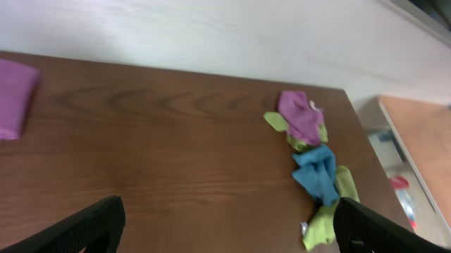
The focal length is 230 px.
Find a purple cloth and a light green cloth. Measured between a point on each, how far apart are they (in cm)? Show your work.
Purple cloth: pixel (304, 119), depth ≈ 68.0 cm
Light green cloth: pixel (320, 235), depth ≈ 59.9 cm
Offset in the image plane ≈ 31.0 cm
Depth offset = 68.0 − 59.9 = 8.1 cm
Distance = √(offset in the image plane² + depth offset²) = √(31.0² + 8.1²) = 32.0 cm
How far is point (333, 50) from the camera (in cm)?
76.1
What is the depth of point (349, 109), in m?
1.02
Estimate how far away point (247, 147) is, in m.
0.63
